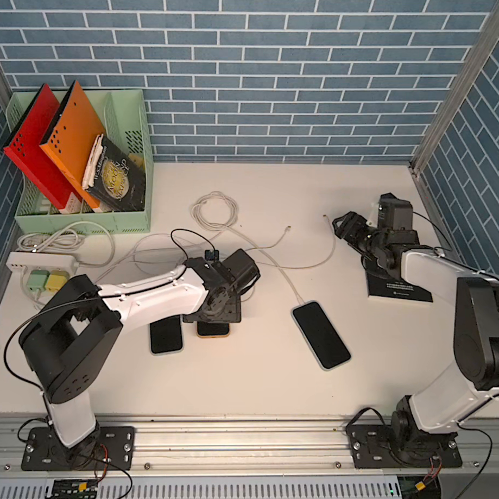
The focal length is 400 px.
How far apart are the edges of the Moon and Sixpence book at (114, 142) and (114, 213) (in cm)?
17.8
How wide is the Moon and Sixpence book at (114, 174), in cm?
18.9
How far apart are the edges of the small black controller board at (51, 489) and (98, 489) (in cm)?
8.8
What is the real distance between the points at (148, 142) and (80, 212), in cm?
28.7
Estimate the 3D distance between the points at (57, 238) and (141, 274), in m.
0.23
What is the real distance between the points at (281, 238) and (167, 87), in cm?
50.2
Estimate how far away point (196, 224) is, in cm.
108.7
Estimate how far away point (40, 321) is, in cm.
48.9
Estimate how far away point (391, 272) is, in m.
0.73
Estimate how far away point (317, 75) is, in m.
1.04
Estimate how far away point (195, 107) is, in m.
1.12
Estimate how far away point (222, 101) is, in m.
1.09
